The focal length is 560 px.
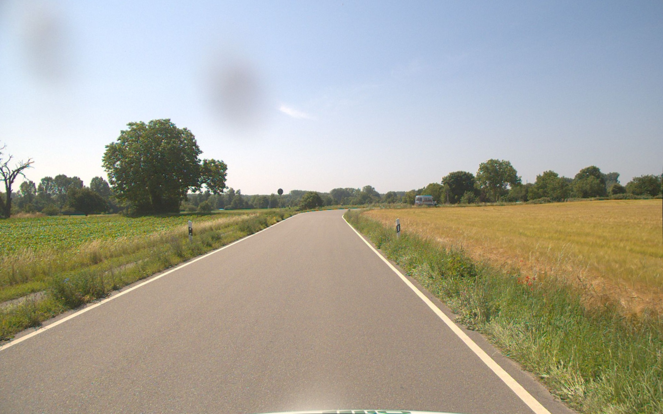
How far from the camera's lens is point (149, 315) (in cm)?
804

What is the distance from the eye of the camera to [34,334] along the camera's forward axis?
7046 millimetres

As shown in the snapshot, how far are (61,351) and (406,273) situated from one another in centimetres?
787

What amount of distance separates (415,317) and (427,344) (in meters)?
1.50

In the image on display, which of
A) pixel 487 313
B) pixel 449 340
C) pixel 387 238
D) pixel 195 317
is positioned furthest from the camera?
pixel 387 238

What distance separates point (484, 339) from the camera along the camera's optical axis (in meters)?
6.54

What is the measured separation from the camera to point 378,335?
21.6 feet

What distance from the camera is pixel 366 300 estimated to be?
29.9 ft

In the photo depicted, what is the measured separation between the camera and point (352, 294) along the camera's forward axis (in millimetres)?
9707

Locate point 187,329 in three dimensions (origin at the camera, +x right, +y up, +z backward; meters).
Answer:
(-1.90, -1.53, -7.09)

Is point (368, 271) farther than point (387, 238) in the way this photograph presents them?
No

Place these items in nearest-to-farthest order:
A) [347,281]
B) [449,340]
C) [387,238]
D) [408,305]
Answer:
[449,340] → [408,305] → [347,281] → [387,238]

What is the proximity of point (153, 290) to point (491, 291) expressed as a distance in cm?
626

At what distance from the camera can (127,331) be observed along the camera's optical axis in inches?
279

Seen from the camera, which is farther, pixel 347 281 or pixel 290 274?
pixel 290 274

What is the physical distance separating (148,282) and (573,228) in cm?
2110

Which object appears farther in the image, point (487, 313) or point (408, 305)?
point (408, 305)

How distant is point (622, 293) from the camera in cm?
712

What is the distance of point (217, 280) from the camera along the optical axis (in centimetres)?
1165

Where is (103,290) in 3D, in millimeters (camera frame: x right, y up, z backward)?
(-4158, -1477, -9944)

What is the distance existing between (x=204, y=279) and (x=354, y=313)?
493 cm

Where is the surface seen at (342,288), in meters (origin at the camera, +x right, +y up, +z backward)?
(0.10, -1.51, -10.43)

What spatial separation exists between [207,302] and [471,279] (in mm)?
4261
